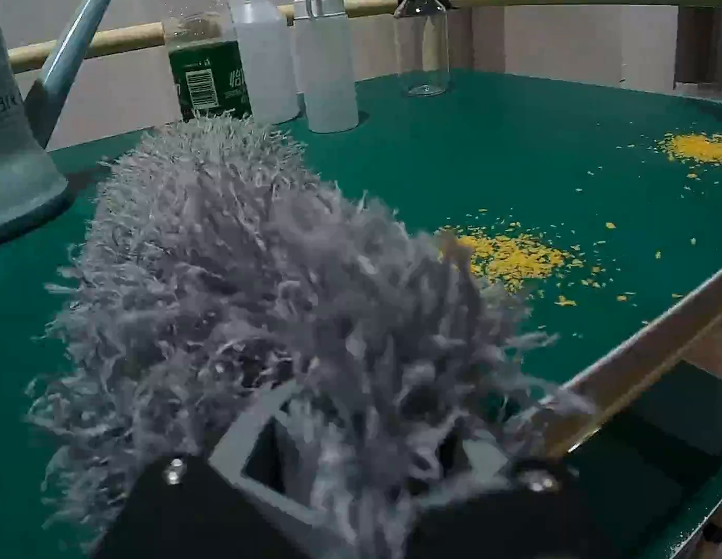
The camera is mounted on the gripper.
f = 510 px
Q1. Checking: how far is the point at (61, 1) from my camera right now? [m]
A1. Maybe 1.250 m.

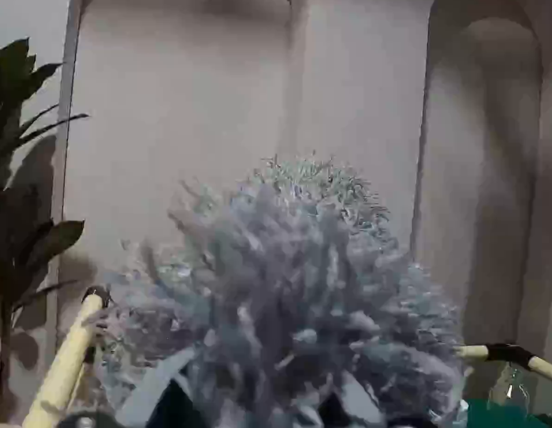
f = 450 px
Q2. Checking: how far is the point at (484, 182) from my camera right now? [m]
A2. Maybe 2.064 m.

